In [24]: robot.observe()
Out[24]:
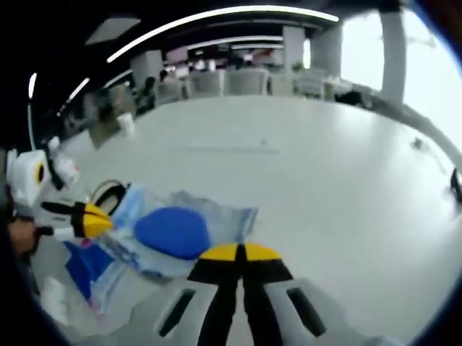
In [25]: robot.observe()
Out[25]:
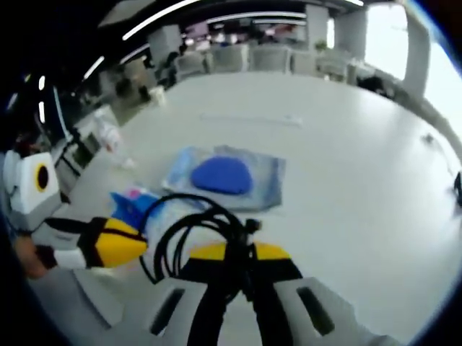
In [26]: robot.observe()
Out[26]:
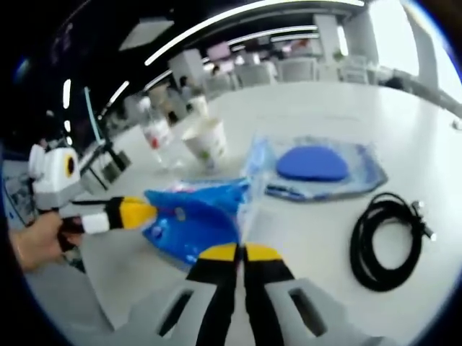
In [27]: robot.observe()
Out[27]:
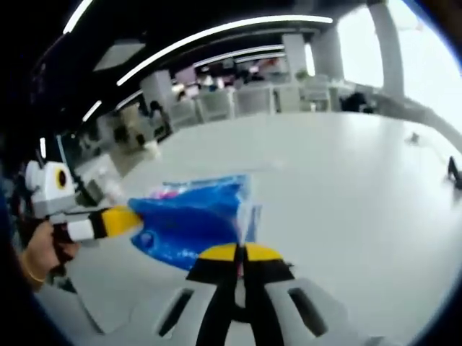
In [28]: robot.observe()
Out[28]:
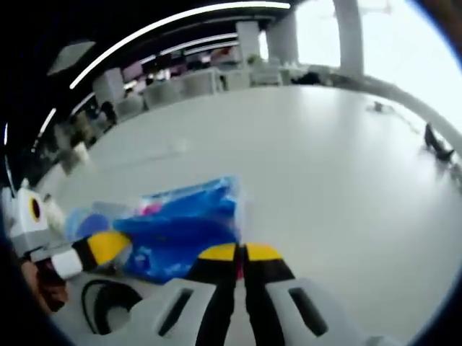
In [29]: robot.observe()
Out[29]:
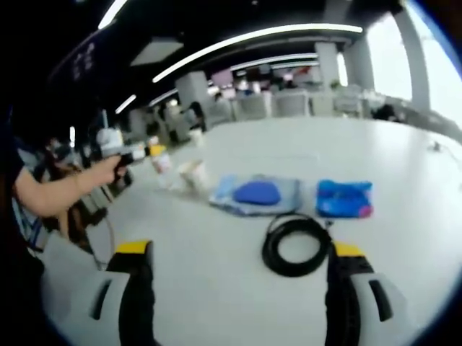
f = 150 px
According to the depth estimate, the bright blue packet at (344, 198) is 9.9 inches from the camera.
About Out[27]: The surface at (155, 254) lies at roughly 5.2 inches from the camera.
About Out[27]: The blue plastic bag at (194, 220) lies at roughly 5.0 inches from the camera.
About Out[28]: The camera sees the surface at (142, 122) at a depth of 23.5 inches.
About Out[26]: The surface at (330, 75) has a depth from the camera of 76.0 inches.
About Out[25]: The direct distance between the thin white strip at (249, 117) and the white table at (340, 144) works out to 9.7 inches.
